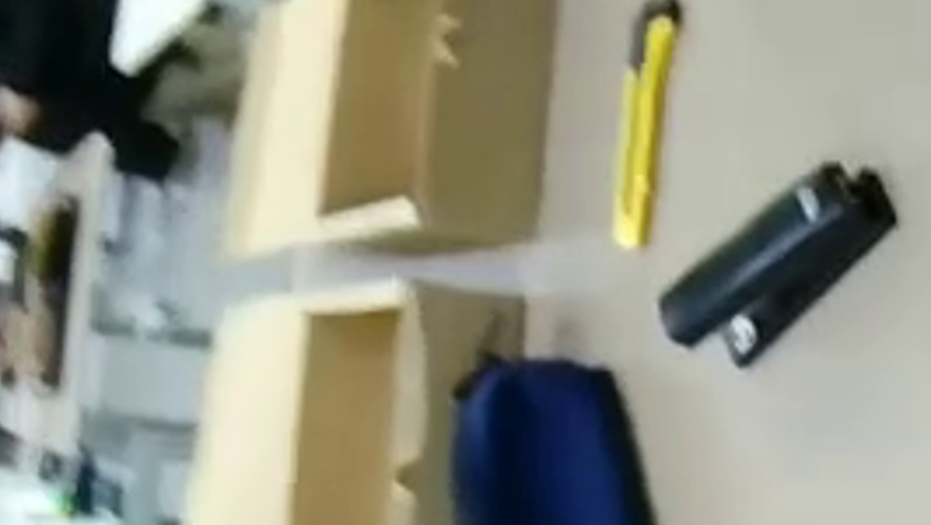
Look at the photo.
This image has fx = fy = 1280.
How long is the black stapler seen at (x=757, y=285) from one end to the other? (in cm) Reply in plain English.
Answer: My estimate is 11.6cm.
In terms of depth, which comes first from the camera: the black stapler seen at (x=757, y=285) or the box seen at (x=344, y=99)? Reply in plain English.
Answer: the black stapler
